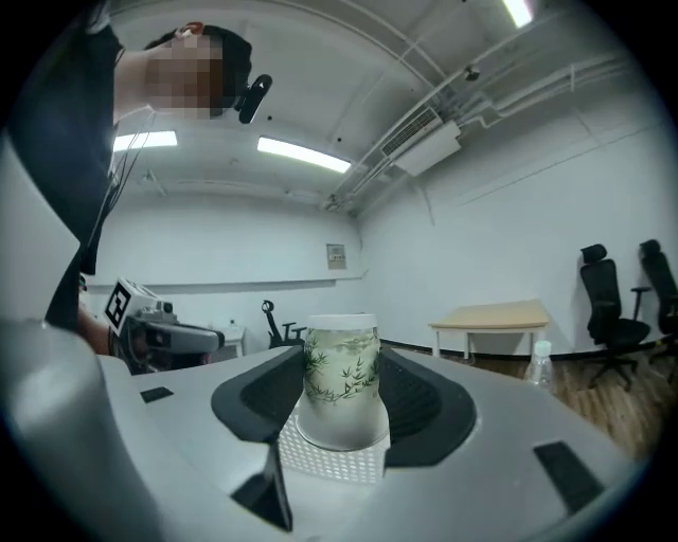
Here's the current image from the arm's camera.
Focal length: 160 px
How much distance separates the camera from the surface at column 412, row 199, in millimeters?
Around 2509 mm
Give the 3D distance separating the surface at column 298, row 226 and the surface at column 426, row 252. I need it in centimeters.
Around 234.8 cm
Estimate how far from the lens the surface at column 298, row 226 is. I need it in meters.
Around 3.007 m
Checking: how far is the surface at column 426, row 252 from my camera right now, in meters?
Around 2.362 m
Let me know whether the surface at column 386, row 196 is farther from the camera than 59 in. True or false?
True
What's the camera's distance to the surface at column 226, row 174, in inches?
Around 80.8 in
